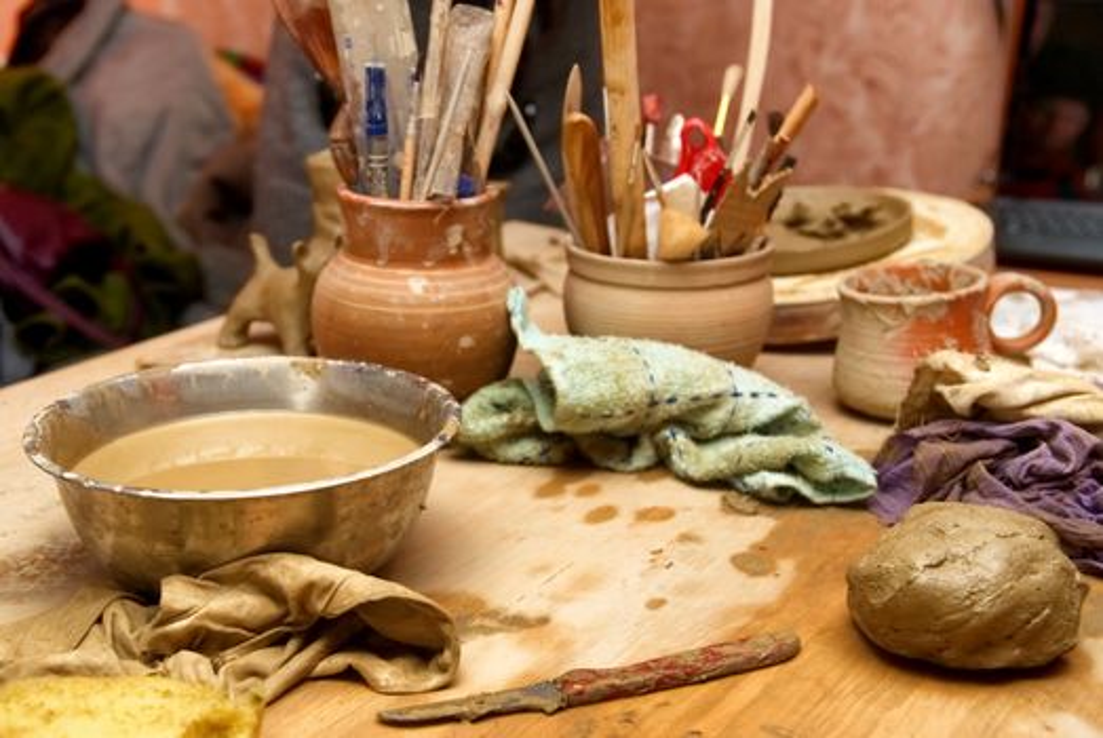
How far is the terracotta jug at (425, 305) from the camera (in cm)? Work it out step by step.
Edges: (458, 199), (458, 399)
True size across the view ≈ 12.4 cm
Apparent size = 399 - 199 = 200 px
Focal length ≈ 2510 px
Distance = focal length * true size / apparent size = 2510 * 12.4 / 200 = 155.6 cm
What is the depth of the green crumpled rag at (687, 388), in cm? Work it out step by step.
Edges: (508, 377), (861, 501)
True size across the view ≈ 22.6 cm
Apparent size = sqrt((861 - 508)^2 + (501 - 377)^2) = 374 px
Distance = focal length * true size / apparent size = 2510 * 22.6 / 374 = 151.7 cm
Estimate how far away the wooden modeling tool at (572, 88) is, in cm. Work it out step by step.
Edges: (574, 64), (572, 115)
True size across the view ≈ 3.2 cm
Apparent size = sqrt((574 - 572)^2 + (115 - 64)^2) = 51 px
Distance = focal length * true size / apparent size = 2510 * 3.2 / 51 = 157.5 cm
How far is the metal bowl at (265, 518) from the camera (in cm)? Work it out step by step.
Edges: (24, 452), (458, 414)
True size across the view ≈ 23.5 cm
Apparent size = sqrt((458 - 24)^2 + (452 - 414)^2) = 436 px
Distance = focal length * true size / apparent size = 2510 * 23.5 / 436 = 135.3 cm
